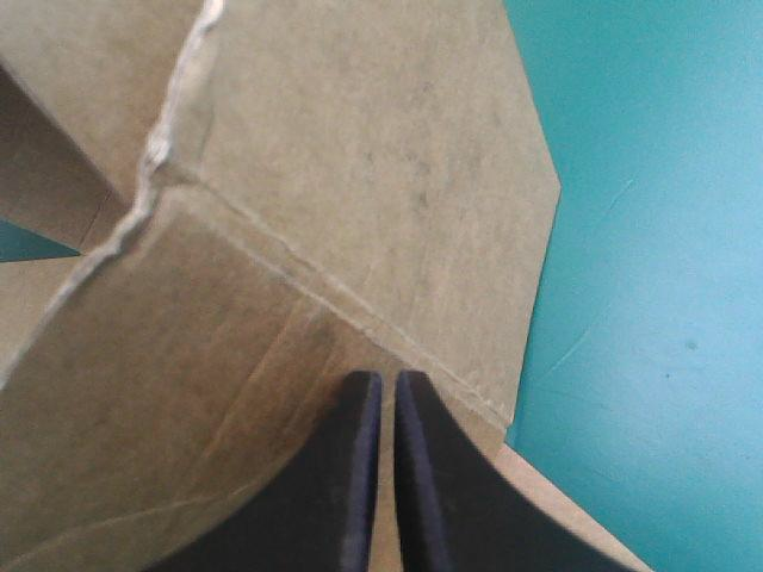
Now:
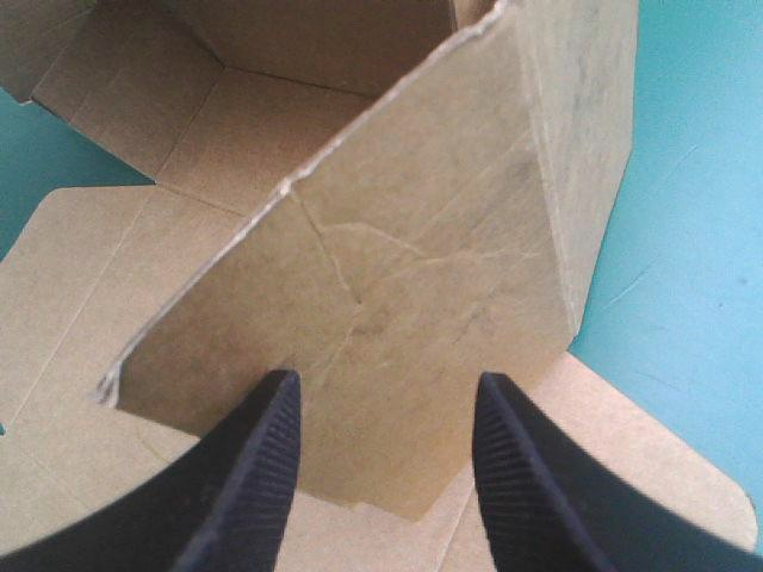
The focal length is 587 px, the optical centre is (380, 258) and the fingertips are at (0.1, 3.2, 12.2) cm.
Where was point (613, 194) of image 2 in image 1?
[540, 249]
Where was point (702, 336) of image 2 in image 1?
[648, 416]
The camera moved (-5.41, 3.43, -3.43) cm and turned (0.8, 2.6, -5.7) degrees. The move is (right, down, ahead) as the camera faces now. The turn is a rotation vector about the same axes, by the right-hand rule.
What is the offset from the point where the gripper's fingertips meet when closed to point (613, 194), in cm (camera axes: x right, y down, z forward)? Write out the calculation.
Same point in image 1: (540, 249)
Lens distortion: small
With the camera's turn undone = (540, 249) rotated by (-0.8, -2.6, 5.7) degrees = (511, 272)
Disparity in x = 511 - 613 = -102 px
Pixels from centre = 511 - 380 = 131 px
Depth = (focal length * move right - pixels from centre * move ahead) / disparity = (587 * (-5.41) - 131 * (-3.43)) / (-102) = (-3175.67 - (-449.33)) / (-102) = -2726.34 / (-102) = 26.7 cm
Right of the camera = (x - centre x) * depth / focal length = (613 - 380) * 26.7 / 587 = 10.6 cm
Down from the camera = (y - centre y) * depth / focal length = (194 - 258) * 26.7 / 587 = -2.9 cm
From the fingertips = (right, down, depth) - fingertips = (10.6, -2.9, 26.7) - (0.1, 3.2, 12.2) = (10.5, -6.1, 14.5) cm
Between the fingers? no
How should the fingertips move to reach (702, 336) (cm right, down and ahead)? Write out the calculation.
Same point in image 1: (648, 416)
Lens distortion: small
With the camera's turn undone = (648, 416) rotated by (-0.8, -2.6, 5.7) degrees = (600, 446)
Disparity in y = 446 - 336 = 110 px
Pixels from centre = 446 - 258 = 188 px
Depth = (focal length * move down - pixels from centre * move ahead) / disparity = (587 * 3.43 - 188 * (-3.43)) / 110 = (2013.41 - (-644.84)) / 110 = 2658.25 / 110 = 24.2 cm
Right of the camera: about 13.1 cm
Down from the camera: about 3.2 cm
From the fingertips = (right, down, depth) - fingertips = (13.1, 3.2, 24.2) - (0.1, 3.2, 12.2) = (13.0, 0.0, 12.0) cm
Between the fingers? no
